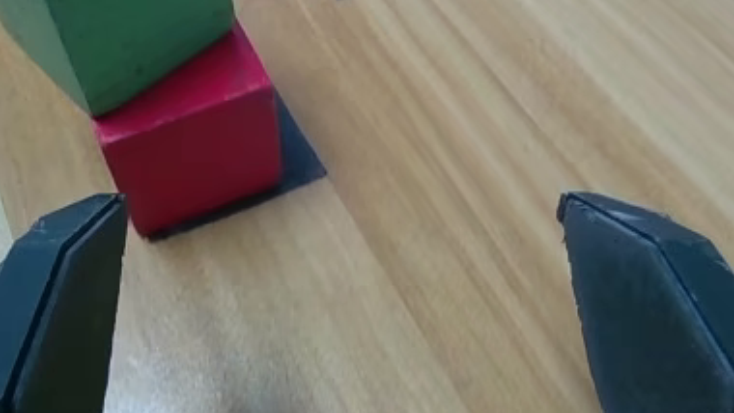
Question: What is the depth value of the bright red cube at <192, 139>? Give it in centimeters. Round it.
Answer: Estimated at 17 centimeters.

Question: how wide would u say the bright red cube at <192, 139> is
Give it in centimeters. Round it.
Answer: About 4 centimeters, judging by the image.

